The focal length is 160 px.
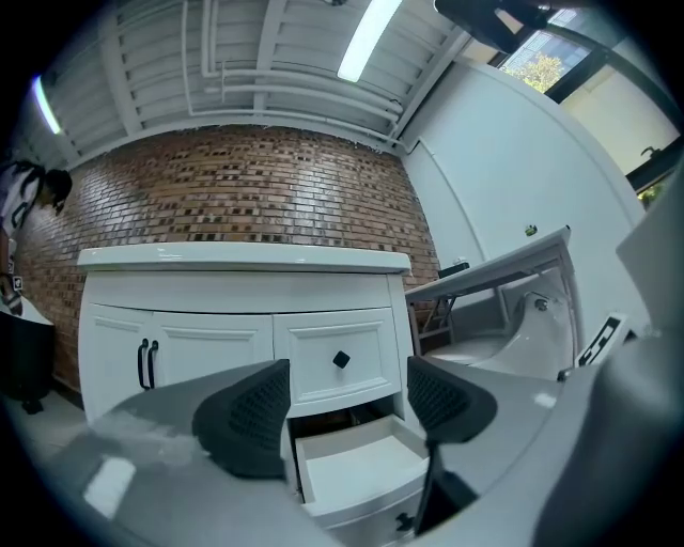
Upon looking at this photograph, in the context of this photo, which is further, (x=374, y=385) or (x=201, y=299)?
(x=374, y=385)

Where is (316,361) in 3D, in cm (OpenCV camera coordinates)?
(-5.8, 18.1, 31.2)

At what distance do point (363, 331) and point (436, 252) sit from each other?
3.697ft

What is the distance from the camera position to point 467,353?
527mm

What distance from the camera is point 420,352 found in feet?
2.657

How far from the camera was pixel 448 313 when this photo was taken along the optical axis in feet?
2.832

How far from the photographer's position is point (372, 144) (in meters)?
1.433

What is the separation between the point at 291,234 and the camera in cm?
87.2

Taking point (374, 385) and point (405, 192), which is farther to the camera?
point (405, 192)

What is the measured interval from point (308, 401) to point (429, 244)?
4.236 ft

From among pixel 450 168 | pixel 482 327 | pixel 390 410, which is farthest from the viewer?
pixel 450 168

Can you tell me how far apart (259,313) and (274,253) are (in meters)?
0.128

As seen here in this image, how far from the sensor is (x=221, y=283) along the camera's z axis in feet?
0.967

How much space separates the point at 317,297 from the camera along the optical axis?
355mm

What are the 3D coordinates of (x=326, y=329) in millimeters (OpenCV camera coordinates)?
(-39, 117, 335)

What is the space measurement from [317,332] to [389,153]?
1931mm

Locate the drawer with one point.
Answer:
(358, 465)

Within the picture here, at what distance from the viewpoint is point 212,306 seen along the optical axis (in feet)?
0.902
